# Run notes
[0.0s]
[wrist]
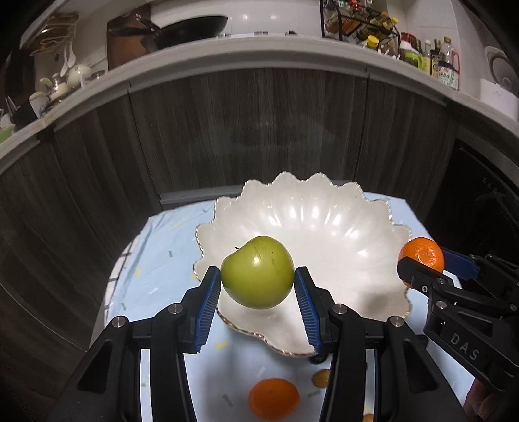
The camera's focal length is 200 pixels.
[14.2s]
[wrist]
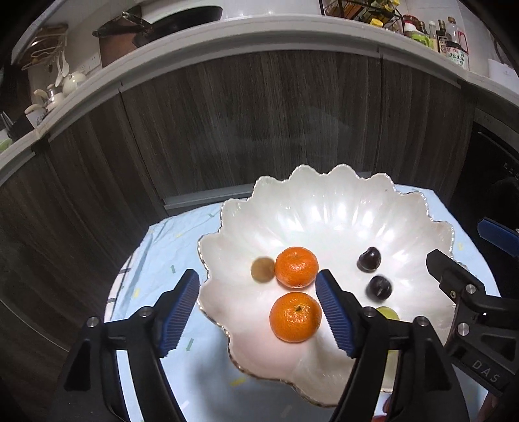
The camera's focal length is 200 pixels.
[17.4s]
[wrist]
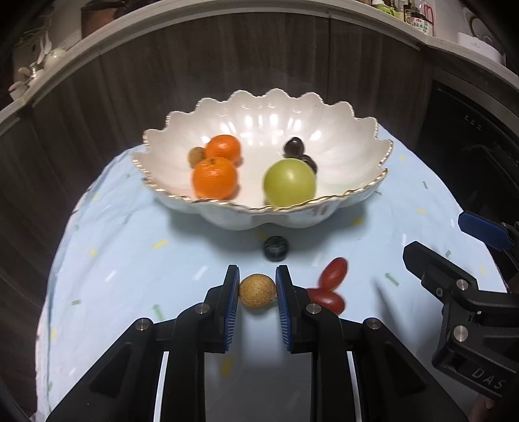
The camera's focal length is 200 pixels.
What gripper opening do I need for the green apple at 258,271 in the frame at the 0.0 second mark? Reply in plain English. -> The green apple at 258,271 in the frame at the 0.0 second mark is approximately 43 mm in width.
